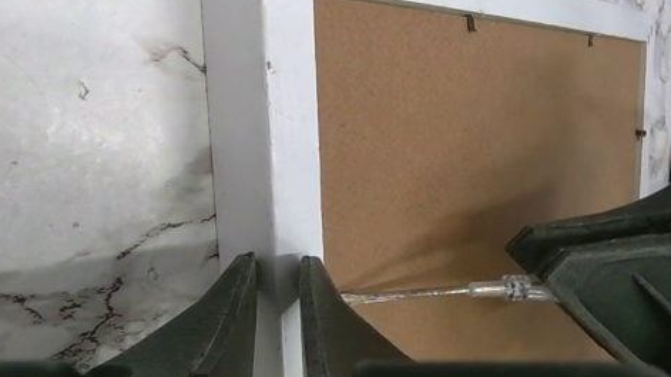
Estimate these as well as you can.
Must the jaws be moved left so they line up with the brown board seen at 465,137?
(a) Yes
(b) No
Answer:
b
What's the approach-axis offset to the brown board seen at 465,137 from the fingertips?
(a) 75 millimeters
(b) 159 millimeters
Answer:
a
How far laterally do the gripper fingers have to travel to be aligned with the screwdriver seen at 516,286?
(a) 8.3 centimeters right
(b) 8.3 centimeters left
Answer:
a
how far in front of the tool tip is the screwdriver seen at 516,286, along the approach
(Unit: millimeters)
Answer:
23 millimeters
